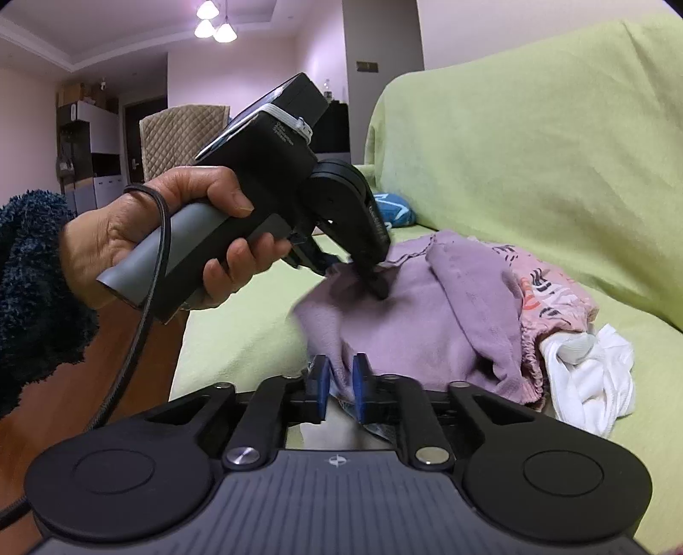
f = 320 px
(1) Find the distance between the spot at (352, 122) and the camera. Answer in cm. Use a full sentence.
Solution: Measured from the camera, the spot at (352, 122) is 220.0 cm away.
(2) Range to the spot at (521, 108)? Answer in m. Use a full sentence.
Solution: The spot at (521, 108) has a depth from the camera of 0.415 m.
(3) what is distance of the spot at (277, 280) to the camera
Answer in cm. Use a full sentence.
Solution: The range from the camera to the spot at (277, 280) is 46.7 cm.
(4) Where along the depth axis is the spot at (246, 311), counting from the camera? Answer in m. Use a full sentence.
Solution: The camera sees the spot at (246, 311) at a depth of 0.375 m.
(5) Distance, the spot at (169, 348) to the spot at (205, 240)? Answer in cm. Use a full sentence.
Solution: The vector from the spot at (169, 348) to the spot at (205, 240) has a length of 126.1 cm.
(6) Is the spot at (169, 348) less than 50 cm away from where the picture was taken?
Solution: No.
